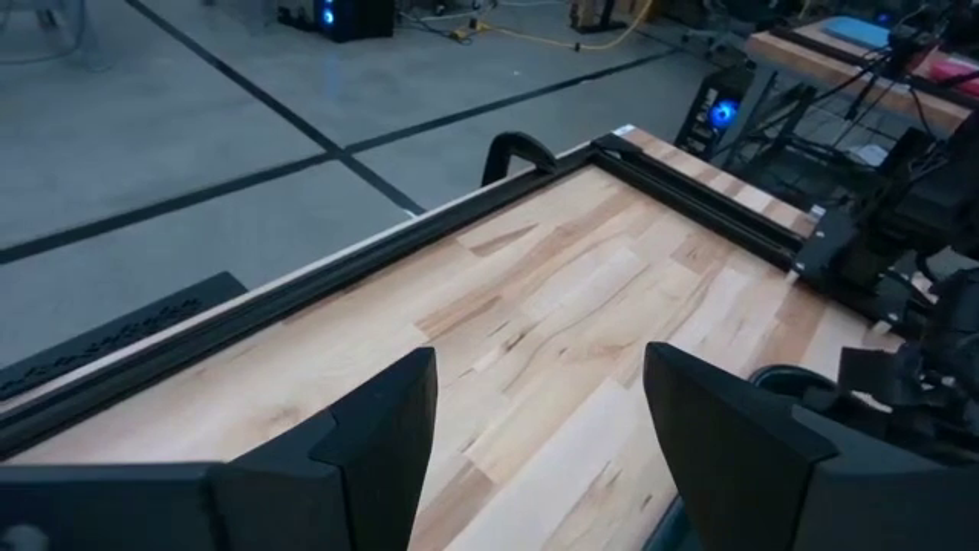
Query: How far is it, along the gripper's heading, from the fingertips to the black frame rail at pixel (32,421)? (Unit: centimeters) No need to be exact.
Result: 16 centimeters along the approach axis.
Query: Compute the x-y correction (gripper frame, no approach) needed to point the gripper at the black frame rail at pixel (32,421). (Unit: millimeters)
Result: Shift 299 millimeters to the left and 132 millimeters down.
